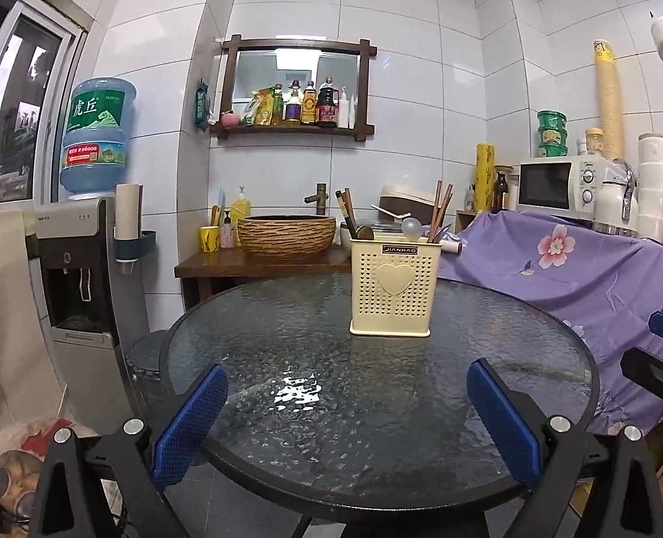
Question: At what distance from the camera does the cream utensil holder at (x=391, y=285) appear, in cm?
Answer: 45.8 cm

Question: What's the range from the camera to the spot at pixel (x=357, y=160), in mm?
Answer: 1403 mm

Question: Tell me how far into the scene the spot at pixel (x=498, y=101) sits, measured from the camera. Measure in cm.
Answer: 128.1 cm

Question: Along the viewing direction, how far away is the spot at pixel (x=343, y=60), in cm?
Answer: 127.4 cm

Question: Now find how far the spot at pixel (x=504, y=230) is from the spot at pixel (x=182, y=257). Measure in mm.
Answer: 1300 mm

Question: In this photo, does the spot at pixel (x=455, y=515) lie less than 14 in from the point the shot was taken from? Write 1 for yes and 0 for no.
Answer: 1

